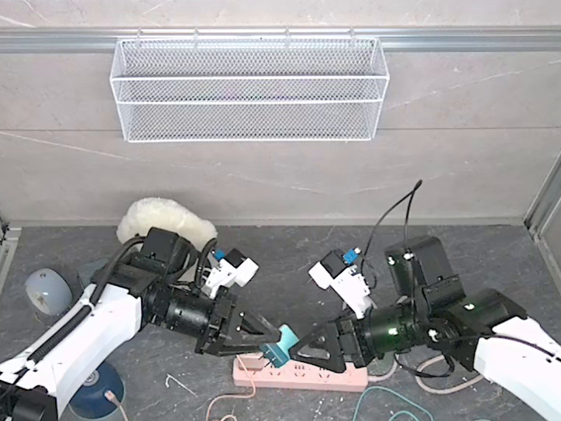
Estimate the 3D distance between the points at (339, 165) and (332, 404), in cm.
48.8
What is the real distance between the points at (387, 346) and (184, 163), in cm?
62.4
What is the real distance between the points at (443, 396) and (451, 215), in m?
0.46
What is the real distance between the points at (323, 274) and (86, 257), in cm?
62.1
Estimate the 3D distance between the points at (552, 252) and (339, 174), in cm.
51.7
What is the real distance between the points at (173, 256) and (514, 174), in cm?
81.2
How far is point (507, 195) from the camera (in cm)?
122.8
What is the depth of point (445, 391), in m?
0.97
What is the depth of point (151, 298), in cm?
66.2
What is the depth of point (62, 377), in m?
0.52
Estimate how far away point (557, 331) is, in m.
1.06
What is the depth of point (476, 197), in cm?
122.2
